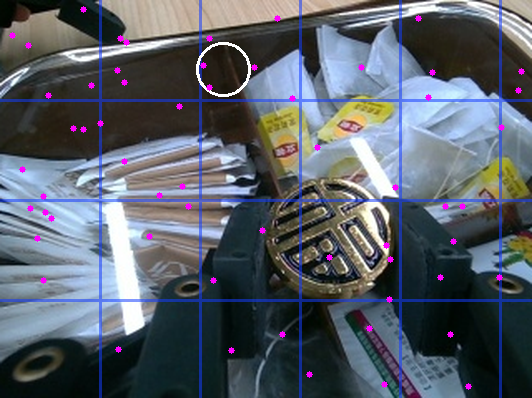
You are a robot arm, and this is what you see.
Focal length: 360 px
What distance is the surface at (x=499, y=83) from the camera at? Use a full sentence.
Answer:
Looking through the camera, the surface at (x=499, y=83) is about 168 mm away.
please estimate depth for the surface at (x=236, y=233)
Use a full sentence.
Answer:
The photo places the surface at (x=236, y=233) at a depth of 83 mm.
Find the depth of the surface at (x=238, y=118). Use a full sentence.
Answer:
From the viewpoint of this photo, the surface at (x=238, y=118) is 205 mm away.
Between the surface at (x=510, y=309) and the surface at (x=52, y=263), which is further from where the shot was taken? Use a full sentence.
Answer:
Between the surface at (x=52, y=263) and the surface at (x=510, y=309), the greater distance from the camera belongs to the surface at (x=52, y=263).
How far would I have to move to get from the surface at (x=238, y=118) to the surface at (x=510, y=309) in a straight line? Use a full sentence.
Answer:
The surface at (x=238, y=118) and the surface at (x=510, y=309) sit about 171 mm from each other.
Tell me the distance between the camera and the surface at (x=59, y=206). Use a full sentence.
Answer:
The photo places the surface at (x=59, y=206) at a depth of 155 mm.
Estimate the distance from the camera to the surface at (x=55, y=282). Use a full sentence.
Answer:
Seen from the camera, the surface at (x=55, y=282) lies at a depth of 128 mm.
